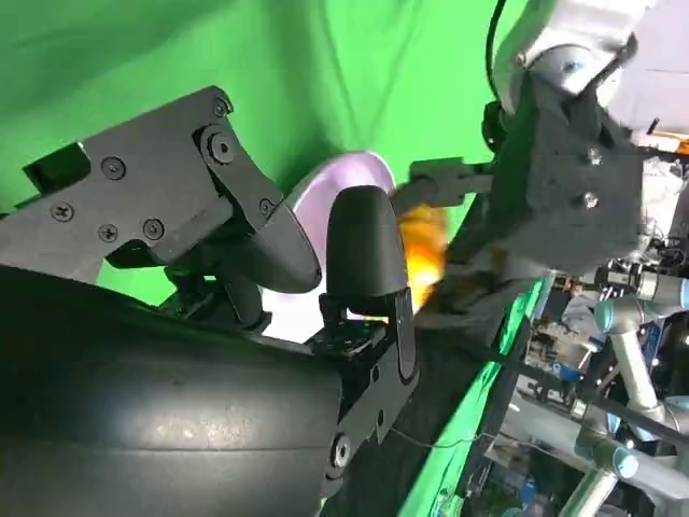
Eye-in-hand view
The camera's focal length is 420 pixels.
- How far from the camera would you say the surface at (573, 226) is (centimetres)? Answer in JSON.
- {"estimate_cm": 17.7}
- Where along the depth axis is the surface at (606, 21), counting from the camera (centimetres)? Answer in JSON.
- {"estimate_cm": 19.2}
- Check: the surface at (453, 192) nearer than 11 cm to camera? Answer in JSON.
- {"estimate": false}
